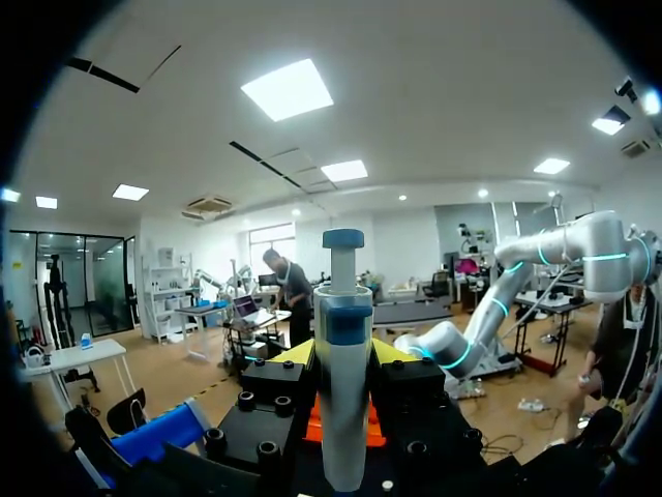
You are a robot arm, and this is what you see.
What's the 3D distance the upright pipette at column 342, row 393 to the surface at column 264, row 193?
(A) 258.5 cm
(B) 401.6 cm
(B)

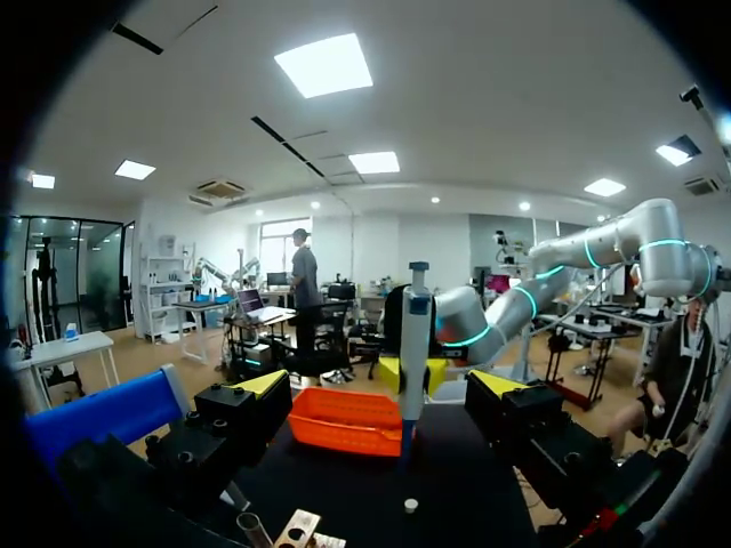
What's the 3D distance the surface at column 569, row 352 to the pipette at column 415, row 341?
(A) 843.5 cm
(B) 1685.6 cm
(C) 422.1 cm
(C)

